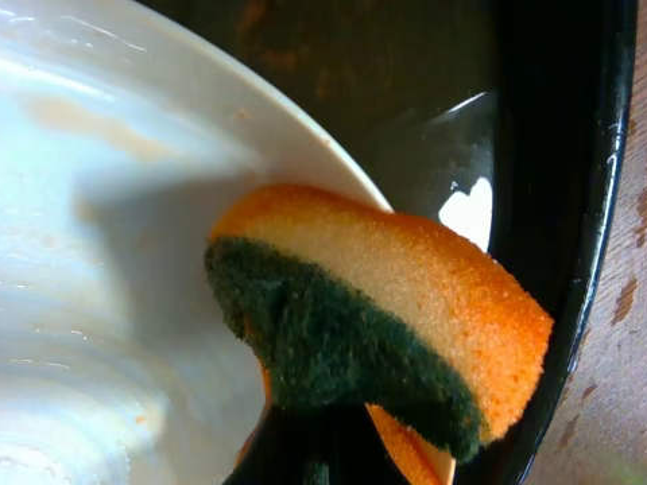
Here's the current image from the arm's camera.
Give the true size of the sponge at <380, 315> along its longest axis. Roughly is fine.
Around 53 mm.
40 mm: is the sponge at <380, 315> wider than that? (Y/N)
N.
